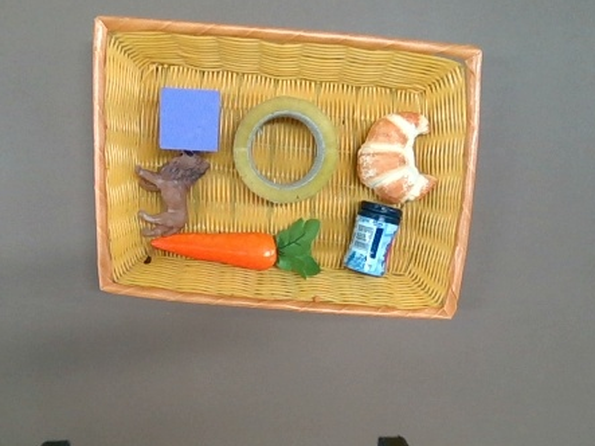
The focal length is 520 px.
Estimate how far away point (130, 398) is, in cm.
63.8
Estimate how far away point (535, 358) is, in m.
0.634
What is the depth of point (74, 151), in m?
0.591
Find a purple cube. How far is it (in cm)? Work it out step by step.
Location: (187, 110)
Endpoints: (190, 89), (190, 151)
Span in pixels = 151 - 89 = 62 px
Real span ≈ 6.1 cm
Distance = focal length · real span / span in pixels = 520 · 6.1 / 62 = 51.2 cm
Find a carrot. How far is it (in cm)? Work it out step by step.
Location: (255, 251)
Endpoints: (156, 248), (309, 248)
Span in pixels = 309 - 156 = 153 px
Real span ≈ 17.3 cm
Distance = focal length · real span / span in pixels = 520 · 17.3 / 153 = 58.8 cm
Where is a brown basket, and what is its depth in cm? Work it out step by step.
Location: (360, 79)
Endpoints: (96, 155), (472, 183)
Span in pixels = √((472 - 96)² + (183 - 155)²) = 377 px
Real span ≈ 38.9 cm
Distance = focal length · real span / span in pixels = 520 · 38.9 / 377 = 53.7 cm
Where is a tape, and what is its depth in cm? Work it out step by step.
Location: (301, 110)
Endpoints: (286, 97), (286, 202)
Span in pixels = 202 - 97 = 105 px
Real span ≈ 11.3 cm
Distance = focal length · real span / span in pixels = 520 · 11.3 / 105 = 56.0 cm
